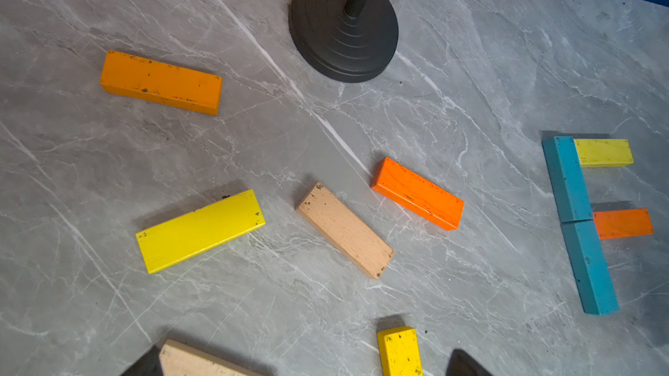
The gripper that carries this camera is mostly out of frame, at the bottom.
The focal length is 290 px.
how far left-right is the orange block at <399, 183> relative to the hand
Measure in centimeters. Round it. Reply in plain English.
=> Compared with the fingertips, the orange block at <399, 183> sits off to the side by 8 cm to the right.
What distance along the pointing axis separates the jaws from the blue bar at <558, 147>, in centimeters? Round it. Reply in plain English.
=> Along the tool axis, the blue bar at <558, 147> sits beyond the tool tip by 25 cm.
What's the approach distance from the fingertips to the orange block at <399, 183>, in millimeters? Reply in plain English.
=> Depth-wise, along the approach, the orange block at <399, 183> lies in front of the fingers by 185 mm.
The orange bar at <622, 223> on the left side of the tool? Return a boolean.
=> False
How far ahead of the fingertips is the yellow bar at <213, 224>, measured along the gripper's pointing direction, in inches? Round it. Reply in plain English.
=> Along where the gripper points, the separation between its tips and the yellow bar at <213, 224> is 5 in.
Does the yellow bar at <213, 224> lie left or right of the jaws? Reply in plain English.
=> For alignment with the yellow bar at <213, 224>, the direction of travel is left.
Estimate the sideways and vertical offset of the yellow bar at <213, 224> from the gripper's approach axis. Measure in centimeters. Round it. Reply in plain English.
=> The alignment correction needed for the yellow bar at <213, 224> in gripper coordinates is 7 cm to the left and 3 cm down.
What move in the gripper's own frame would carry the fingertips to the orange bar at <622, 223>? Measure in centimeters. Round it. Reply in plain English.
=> The hand-frame displacement from the fingertips to the orange bar at <622, 223> is 36 cm to the right, 8 cm down and 22 cm forward.
